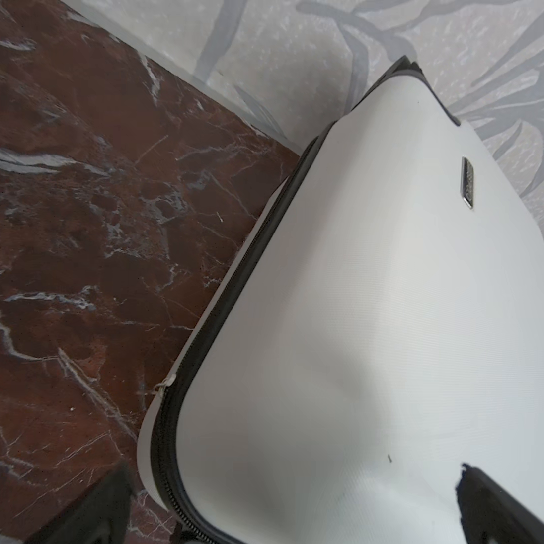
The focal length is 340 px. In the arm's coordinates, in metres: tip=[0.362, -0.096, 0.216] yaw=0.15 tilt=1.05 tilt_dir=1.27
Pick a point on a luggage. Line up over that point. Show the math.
Luggage: at (380, 361)
Spot straight below the gripper: (195, 482)
Offset right in the image ≈ 0.050 m
Offset up in the image ≈ 0.043 m
Image right, in the arm's axes = (cos(yaw), sin(yaw)) = (cos(0.15), sin(0.15)) = (0.989, 0.149)
Image up, in the arm's axes = (-sin(yaw), cos(yaw)) = (-0.149, 0.989)
Move = offset right × image right + offset up × image up = 0.050 × (0.989, 0.149) + 0.043 × (-0.149, 0.989) = (0.043, 0.050) m
New position = tip + move = (0.362, -0.096) + (0.043, 0.050) = (0.405, -0.046) m
Distance to move = √(0.043² + 0.050²) = 0.066 m
Lined up before the move (within 0.02 m)? 0.066 ≥ 0.02, so no
